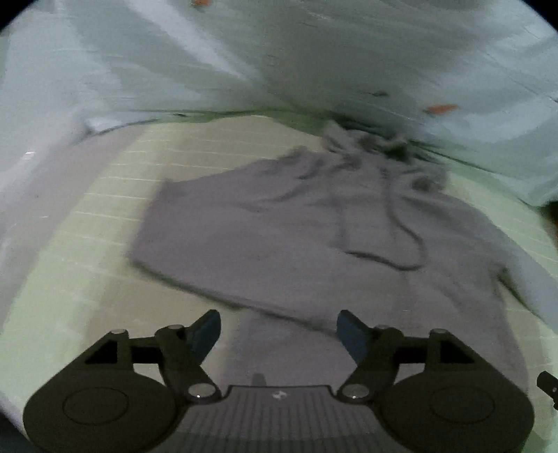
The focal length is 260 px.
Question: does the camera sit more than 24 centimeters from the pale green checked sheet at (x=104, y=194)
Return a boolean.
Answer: true

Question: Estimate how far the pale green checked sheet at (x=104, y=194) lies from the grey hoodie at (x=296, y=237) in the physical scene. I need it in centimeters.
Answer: 34.6

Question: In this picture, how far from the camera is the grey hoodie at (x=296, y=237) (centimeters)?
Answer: 32.4

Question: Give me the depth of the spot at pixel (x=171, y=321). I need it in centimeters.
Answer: 25.7

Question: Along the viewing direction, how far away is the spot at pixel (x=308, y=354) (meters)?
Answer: 0.237

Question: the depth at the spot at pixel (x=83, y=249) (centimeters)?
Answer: 31.2

